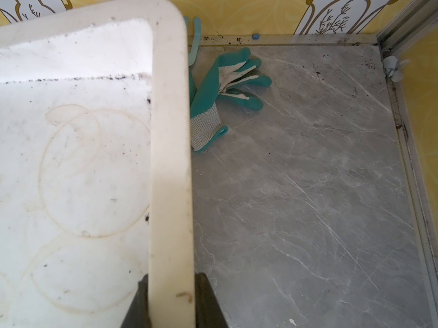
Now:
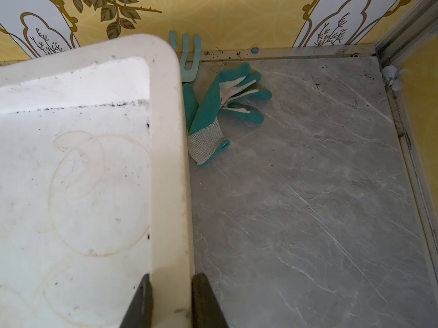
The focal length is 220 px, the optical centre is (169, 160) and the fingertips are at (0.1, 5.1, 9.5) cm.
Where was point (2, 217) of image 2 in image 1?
out of view
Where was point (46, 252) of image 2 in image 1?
[35, 232]
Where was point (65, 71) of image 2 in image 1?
[59, 34]
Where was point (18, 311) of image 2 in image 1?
[4, 293]
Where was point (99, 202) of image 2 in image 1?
[94, 180]
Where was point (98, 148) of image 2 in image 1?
[93, 124]
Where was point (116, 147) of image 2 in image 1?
[113, 123]
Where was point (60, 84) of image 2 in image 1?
[53, 50]
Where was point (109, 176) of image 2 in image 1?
[105, 153]
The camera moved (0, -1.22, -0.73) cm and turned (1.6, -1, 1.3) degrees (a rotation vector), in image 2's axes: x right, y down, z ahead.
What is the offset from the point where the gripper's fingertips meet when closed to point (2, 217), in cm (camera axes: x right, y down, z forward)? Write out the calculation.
In image 1: out of view, so can't triangulate
Depth by eye ≈ 14.0 cm
Right of the camera ≈ -10.7 cm
Down from the camera ≈ 3.4 cm
From the fingertips = (right, down, depth) - fingertips = (-10.7, 3.4, 14.0) - (0.1, 5.1, 9.5) = (-10.8, -1.7, 4.5) cm
Would the fingertips close on that exact spot? no
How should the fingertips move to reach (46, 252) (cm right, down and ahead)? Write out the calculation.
In image 1: (35, 232)
Lens distortion: small, but non-square pixels can throw off triangulation
Depth by eye ≈ 12.6 cm
Right of the camera ≈ -7.1 cm
Down from the camera ≈ 4.9 cm
From the fingertips = (right, down, depth) - fingertips = (-7.1, 4.9, 12.6) - (0.1, 5.1, 9.5) = (-7.2, -0.2, 3.1) cm
Would the fingertips close on that exact spot? no
